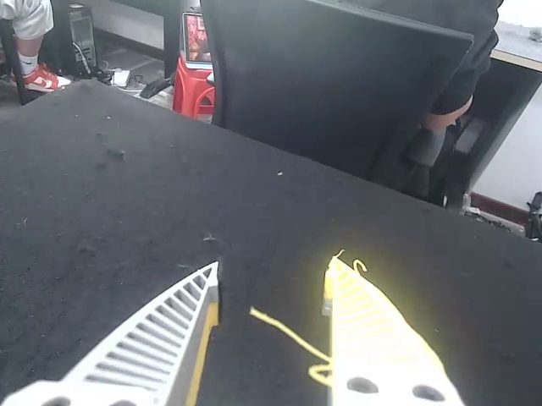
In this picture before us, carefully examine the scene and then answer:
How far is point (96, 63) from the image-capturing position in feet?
8.38

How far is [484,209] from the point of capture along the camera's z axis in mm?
1738

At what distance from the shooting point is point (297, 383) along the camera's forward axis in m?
0.30

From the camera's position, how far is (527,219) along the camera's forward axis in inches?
63.76

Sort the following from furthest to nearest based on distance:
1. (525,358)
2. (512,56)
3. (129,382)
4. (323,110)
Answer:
(512,56)
(323,110)
(525,358)
(129,382)

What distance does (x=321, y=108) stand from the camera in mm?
752

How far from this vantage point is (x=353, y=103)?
0.72 metres

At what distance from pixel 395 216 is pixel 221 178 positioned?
225mm

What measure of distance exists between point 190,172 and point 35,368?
10.74 inches

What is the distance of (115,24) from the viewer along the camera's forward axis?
8.986 feet

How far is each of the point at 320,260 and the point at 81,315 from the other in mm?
228

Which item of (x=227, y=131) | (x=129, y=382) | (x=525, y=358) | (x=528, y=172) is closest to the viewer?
(x=129, y=382)

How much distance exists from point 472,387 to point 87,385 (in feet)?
1.13

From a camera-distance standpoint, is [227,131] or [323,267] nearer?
[323,267]

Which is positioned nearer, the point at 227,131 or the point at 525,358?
the point at 525,358

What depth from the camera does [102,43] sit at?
290.1cm

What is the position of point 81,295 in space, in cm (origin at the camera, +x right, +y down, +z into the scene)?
(-15.1, 8.2, 32.5)

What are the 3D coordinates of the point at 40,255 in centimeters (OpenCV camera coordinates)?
(-20.0, 5.2, 35.0)

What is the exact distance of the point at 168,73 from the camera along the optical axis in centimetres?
232.8

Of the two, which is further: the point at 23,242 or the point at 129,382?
the point at 23,242

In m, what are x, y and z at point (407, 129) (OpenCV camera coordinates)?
(0.277, -0.129, 0.730)

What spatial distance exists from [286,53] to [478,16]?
309 millimetres

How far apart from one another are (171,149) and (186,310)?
1.450 feet
